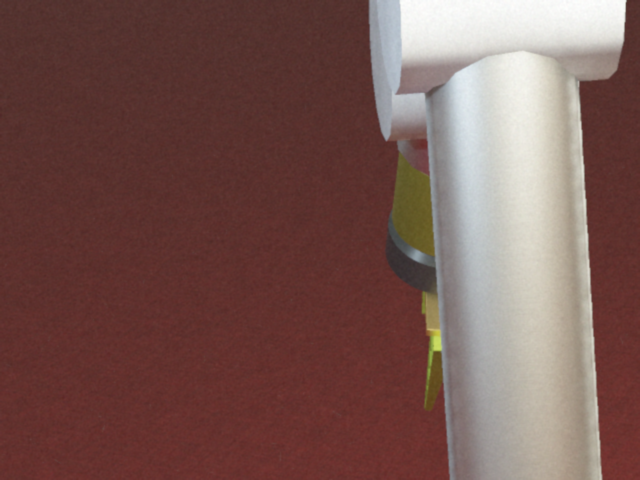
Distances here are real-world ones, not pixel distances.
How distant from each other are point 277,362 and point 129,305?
0.906ft

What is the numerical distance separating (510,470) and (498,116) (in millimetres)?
167

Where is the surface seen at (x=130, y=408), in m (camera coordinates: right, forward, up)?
(-0.197, 2.221, -0.175)

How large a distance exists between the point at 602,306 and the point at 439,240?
1.444m

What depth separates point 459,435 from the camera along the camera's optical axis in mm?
1023

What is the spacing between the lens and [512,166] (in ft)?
3.250

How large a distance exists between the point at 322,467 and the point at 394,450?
3.04 inches

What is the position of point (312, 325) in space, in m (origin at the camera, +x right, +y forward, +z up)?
(-0.009, 2.430, -0.097)

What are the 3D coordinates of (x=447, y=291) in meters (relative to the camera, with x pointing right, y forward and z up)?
(0.061, 1.017, -0.024)

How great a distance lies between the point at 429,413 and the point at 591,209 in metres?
0.704

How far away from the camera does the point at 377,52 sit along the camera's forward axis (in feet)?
3.975

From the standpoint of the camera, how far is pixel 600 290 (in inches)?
98.08

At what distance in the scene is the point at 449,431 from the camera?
3.401 ft

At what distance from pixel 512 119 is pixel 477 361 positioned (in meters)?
0.115

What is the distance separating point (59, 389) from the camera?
2.283 m

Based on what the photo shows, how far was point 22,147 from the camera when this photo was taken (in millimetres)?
3239

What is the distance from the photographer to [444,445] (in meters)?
2.088

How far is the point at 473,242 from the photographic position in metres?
1.000
